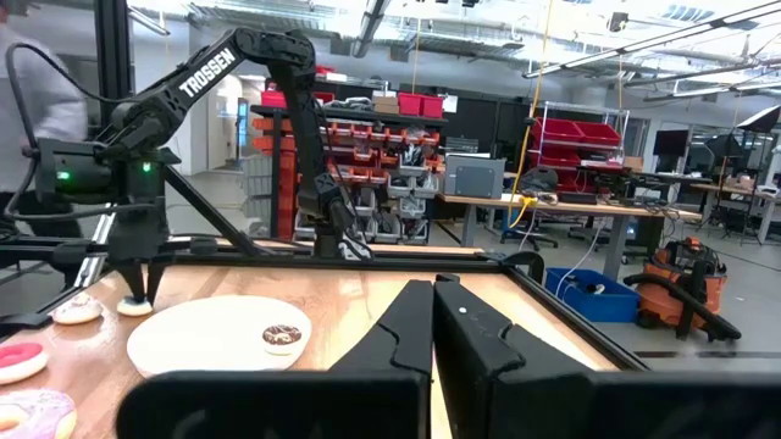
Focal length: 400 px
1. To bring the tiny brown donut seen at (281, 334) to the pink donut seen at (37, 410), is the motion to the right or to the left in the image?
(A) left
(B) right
A
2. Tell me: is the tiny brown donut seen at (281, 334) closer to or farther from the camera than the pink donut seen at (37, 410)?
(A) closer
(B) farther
B
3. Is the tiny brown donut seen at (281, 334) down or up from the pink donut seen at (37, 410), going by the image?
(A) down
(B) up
B
